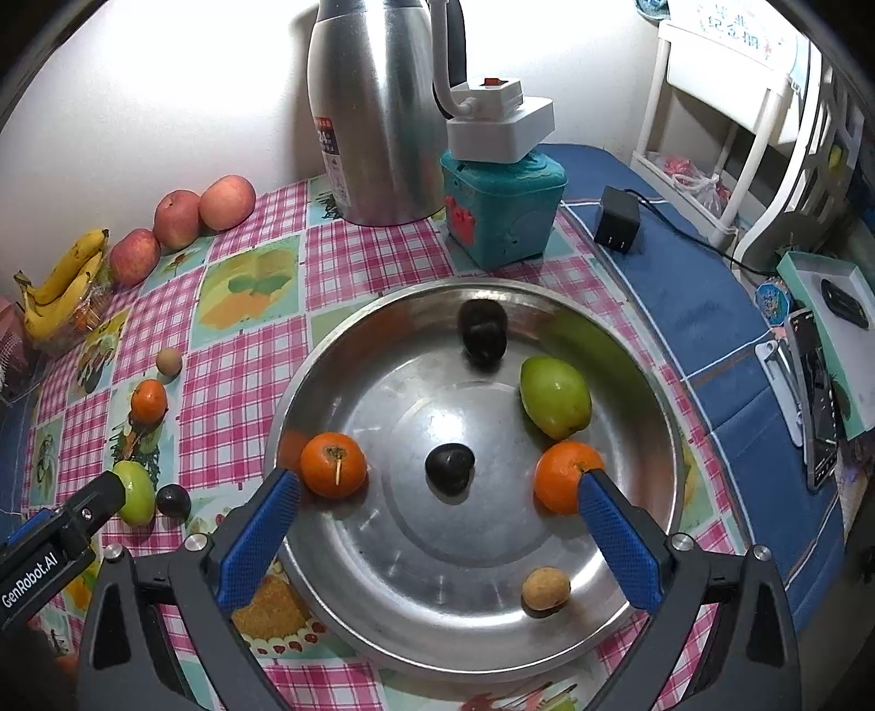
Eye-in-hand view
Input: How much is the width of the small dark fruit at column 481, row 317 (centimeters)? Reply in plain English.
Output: The small dark fruit at column 481, row 317 is roughly 3.0 cm across.
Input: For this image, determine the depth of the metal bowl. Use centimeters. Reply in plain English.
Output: From the lens, the metal bowl is about 16.1 cm away.
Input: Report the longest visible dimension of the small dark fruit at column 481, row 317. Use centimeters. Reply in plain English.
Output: A ruler laid along the small dark fruit at column 481, row 317 would read about 4.4 cm.
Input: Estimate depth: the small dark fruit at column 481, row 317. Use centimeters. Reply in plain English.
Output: The small dark fruit at column 481, row 317 has a depth from the camera of 21.6 cm.
